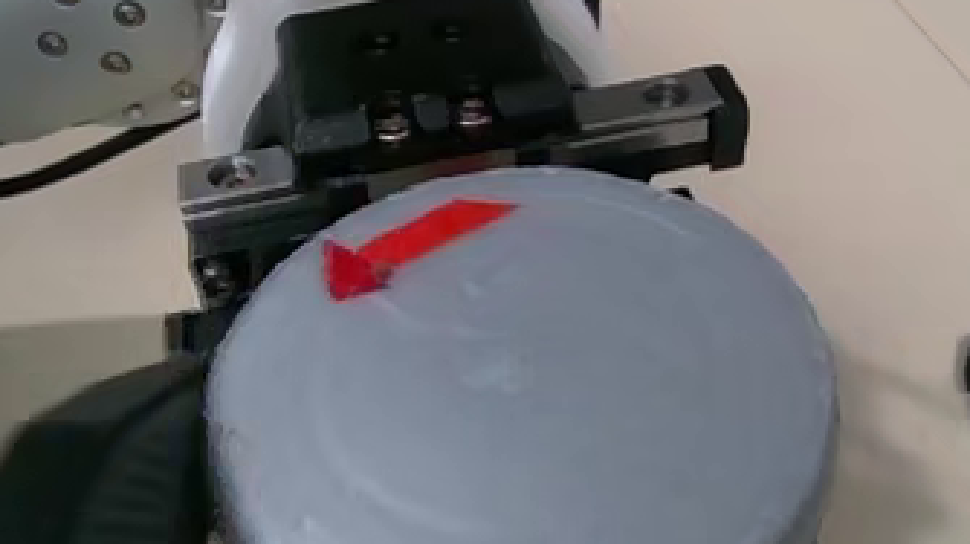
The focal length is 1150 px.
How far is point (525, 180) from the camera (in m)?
0.101
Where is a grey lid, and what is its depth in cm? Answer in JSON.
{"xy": [522, 476], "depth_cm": 7.9}
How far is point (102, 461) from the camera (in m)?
0.075
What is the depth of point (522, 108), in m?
0.142
